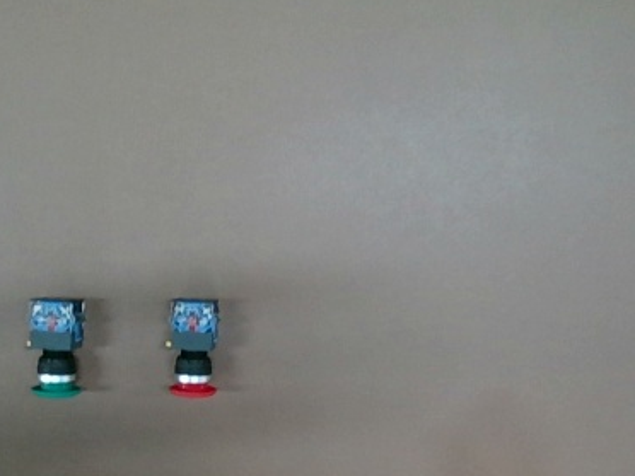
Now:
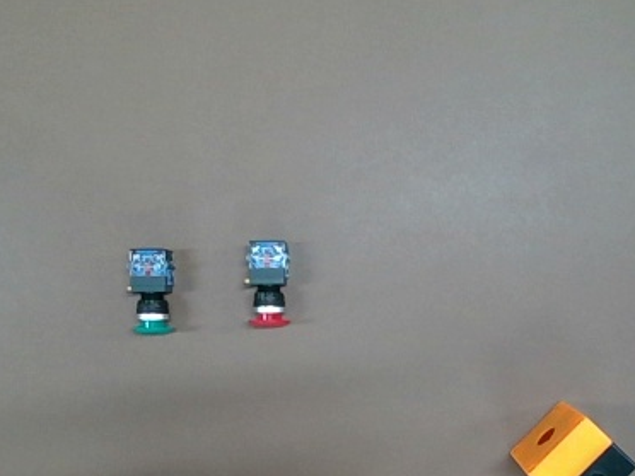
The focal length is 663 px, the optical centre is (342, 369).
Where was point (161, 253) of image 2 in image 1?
[67, 305]
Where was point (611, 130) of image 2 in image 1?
[593, 200]
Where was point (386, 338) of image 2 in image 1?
[325, 413]
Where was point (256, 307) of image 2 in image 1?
[178, 375]
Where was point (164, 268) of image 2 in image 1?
[71, 323]
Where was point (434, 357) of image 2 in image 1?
[377, 436]
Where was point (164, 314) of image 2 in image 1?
[70, 375]
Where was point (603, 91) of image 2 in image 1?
[587, 155]
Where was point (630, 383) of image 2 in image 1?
[587, 474]
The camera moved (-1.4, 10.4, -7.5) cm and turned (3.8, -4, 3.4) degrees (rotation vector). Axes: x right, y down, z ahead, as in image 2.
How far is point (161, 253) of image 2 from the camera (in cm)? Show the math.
Same point in image 1: (67, 305)
Lens distortion: small
With the camera's turn undone = (67, 305) rotated by (-3.8, 4, -3.4) degrees = (119, 365)
Shift in y = 365 - 253 = 112 px
Pixels from centre = 365 - 369 = -4 px
Depth = (focal length · move down - pixels from centre · move ahead) / shift = (663 · 10.4 - (-4) · (-7.5)) / 112 = (6895.2 - 30) / 112 = 6865.2 / 112 = 61.3 cm
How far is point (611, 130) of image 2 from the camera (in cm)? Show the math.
Same point in image 1: (593, 200)
Lens distortion: small
With the camera's turn undone = (593, 200) rotated by (-3.8, 4, -3.4) degrees = (634, 226)
Shift in y = 226 - 130 = 96 px
Pixels from centre = 226 - 369 = -143 px
Depth = (focal length · move down - pixels from centre · move ahead) / shift = (663 · 10.4 - (-143) · (-7.5)) / 96 = (6895.2 - 1072.5) / 96 = 5822.7 / 96 = 60.7 cm
